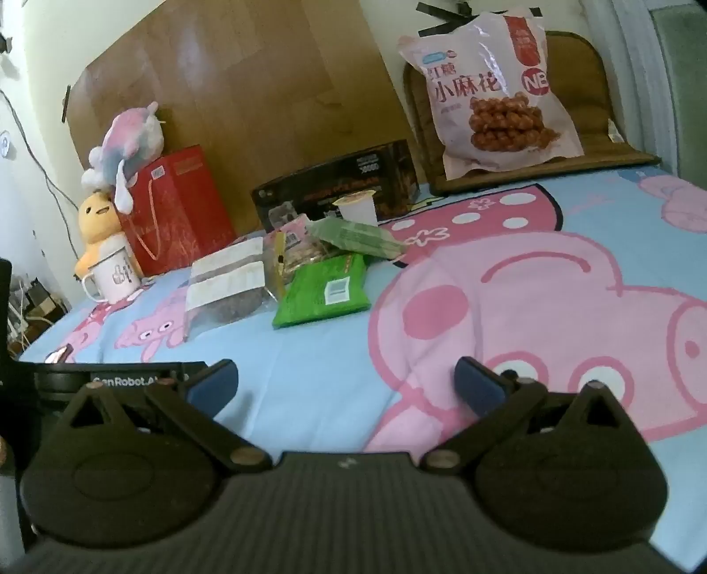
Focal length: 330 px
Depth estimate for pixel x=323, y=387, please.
I'd estimate 6.8 inches.
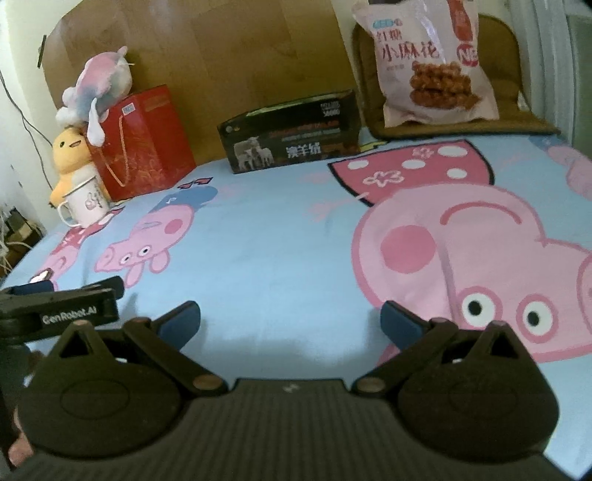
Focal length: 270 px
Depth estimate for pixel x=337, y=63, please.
I'd estimate 17.1 inches.
